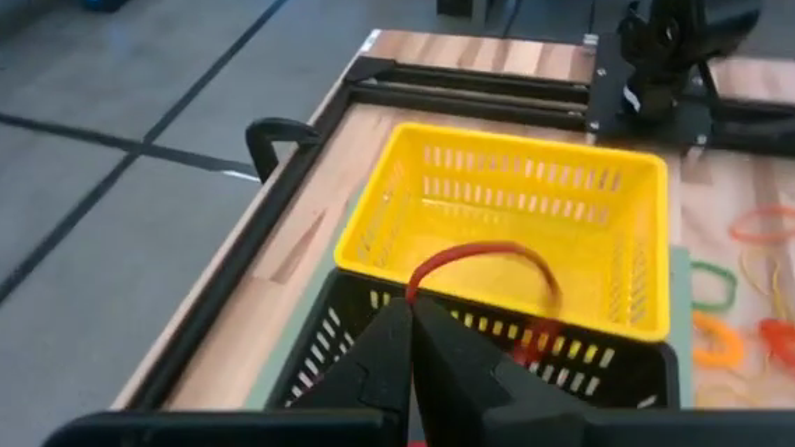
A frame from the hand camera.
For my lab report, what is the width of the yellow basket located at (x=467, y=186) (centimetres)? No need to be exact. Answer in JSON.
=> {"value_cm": 15}
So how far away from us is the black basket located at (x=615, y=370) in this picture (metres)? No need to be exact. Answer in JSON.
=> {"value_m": 0.20}
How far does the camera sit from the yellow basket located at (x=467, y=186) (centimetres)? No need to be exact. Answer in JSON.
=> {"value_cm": 29}
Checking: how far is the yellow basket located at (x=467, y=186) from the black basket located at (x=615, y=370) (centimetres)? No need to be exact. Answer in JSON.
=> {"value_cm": 14}
